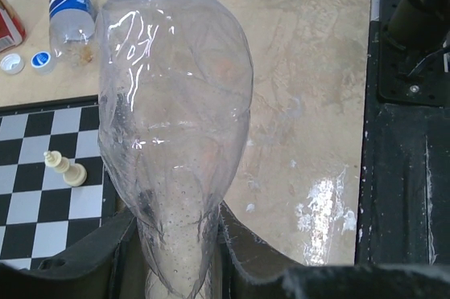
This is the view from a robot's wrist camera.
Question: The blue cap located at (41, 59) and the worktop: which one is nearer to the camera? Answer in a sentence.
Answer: It's the worktop.

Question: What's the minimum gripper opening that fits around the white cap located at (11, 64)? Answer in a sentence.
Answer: It's about 1.3 inches across.

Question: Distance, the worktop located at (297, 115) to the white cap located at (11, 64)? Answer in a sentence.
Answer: The distance is about 16.2 inches.

